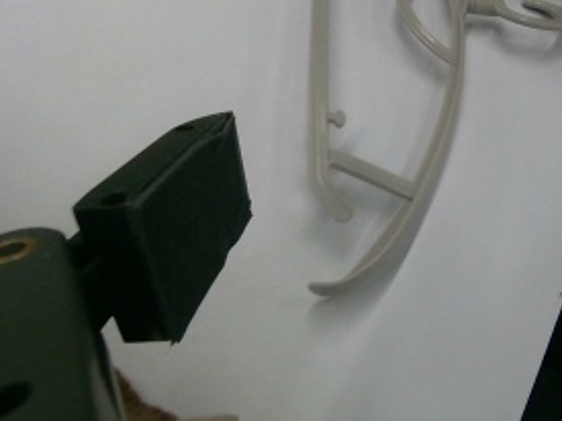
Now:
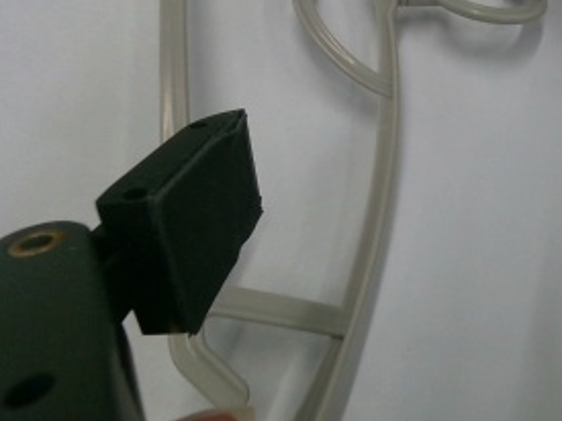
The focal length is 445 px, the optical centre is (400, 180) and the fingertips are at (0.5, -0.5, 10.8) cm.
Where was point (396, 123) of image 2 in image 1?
[459, 84]
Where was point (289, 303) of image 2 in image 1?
[381, 171]
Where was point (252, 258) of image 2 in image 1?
[357, 147]
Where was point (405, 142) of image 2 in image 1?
[464, 98]
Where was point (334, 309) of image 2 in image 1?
[408, 182]
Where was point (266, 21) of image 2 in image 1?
[375, 13]
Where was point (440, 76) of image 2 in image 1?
[492, 62]
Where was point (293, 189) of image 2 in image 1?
[384, 117]
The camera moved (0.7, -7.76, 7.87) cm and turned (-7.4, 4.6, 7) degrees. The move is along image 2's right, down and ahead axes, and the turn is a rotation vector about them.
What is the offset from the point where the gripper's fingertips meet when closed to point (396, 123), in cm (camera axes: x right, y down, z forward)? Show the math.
In image 1: (459, 84)
Lens distortion: small
With the camera's turn undone = (459, 84) rotated by (7.4, -4.6, -7) degrees = (408, 18)
Parallax in y = 18 − 123 = -105 px
Pixels from centre = 18 − 180 = -162 px
Depth = (focal length × move down − pixels from centre × move ahead) / parallax = (445 × (-7.76) − (-162) × 7.87) / (-105) = (-3453.2 − (-1274.94)) / (-105) = -2178.26 / (-105) = 20.7 cm
Right of the camera = (x − centre x) × depth / focal length = (396 − 400) × 20.7 / 445 = -0.2 cm
Down from the camera = (y − centre y) × depth / focal length = (123 − 180) × 20.7 / 445 = -2.7 cm
From the fingertips = (right, down, depth) − fingertips = (-0.2, -2.7, 20.7) − (0.5, -0.5, 10.8) = (-0.7, -2.2, 9.9) cm
Between the fingers? no
